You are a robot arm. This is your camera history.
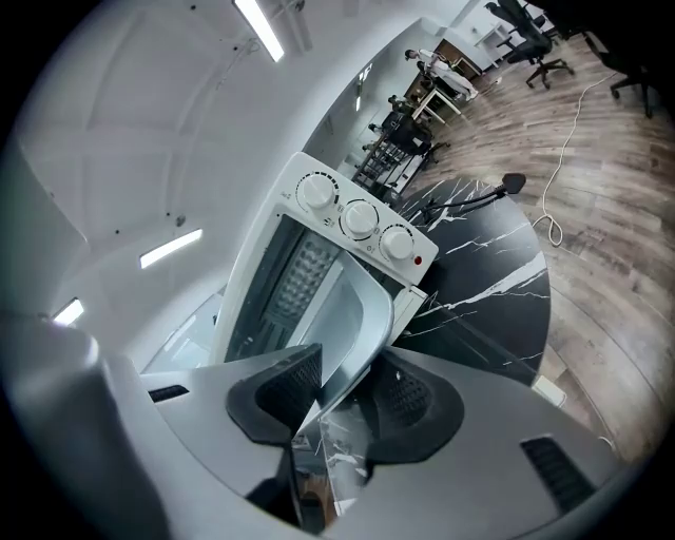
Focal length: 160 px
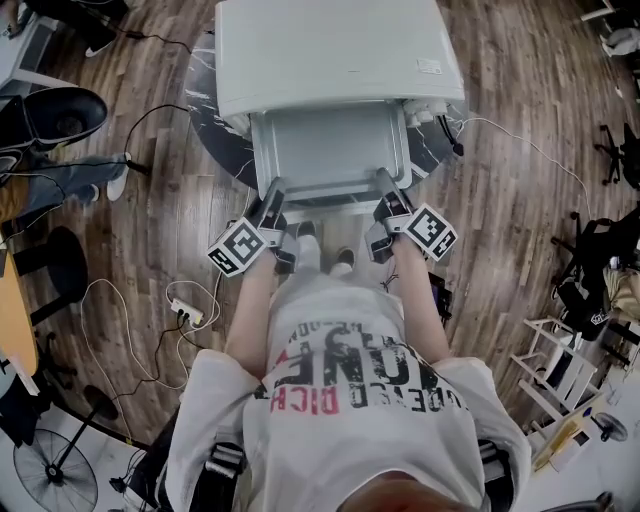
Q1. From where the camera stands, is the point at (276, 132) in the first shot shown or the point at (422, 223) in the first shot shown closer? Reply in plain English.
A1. The point at (422, 223) in the first shot shown, by the look of it.

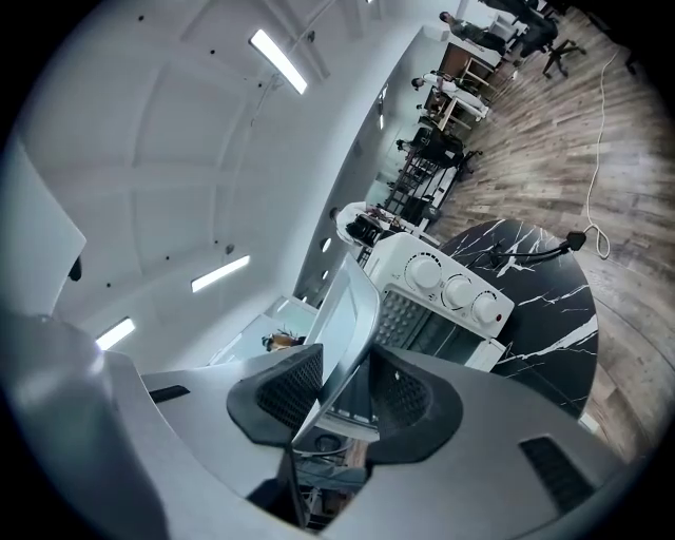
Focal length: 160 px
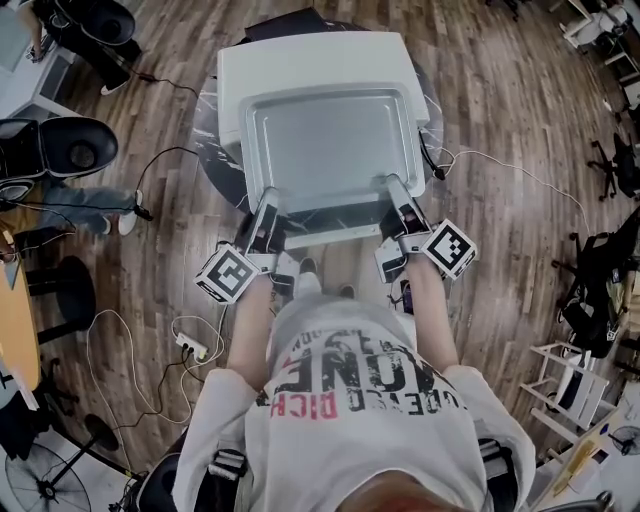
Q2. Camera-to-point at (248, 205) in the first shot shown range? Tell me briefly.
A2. Depth: 9.8 ft.

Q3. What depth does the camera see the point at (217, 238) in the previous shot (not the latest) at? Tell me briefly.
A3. 9.0 ft from the camera.

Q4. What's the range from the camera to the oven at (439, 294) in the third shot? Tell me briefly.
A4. Roughly 0.7 ft from the viewpoint.

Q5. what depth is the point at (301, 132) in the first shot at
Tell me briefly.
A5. 8.1 ft from the camera.

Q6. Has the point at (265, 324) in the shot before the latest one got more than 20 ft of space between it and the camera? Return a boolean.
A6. false

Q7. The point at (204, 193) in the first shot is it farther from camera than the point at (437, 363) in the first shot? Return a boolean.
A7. true

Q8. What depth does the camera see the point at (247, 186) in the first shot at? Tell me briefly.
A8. Roughly 9.1 ft from the viewpoint.

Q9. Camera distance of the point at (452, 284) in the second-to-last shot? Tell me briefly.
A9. 0.6 ft.

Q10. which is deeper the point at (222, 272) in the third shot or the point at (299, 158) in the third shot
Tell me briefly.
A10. The point at (299, 158) in the third shot.

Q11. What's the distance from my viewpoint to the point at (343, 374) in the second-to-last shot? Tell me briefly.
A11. It's about 0.3 ft away.

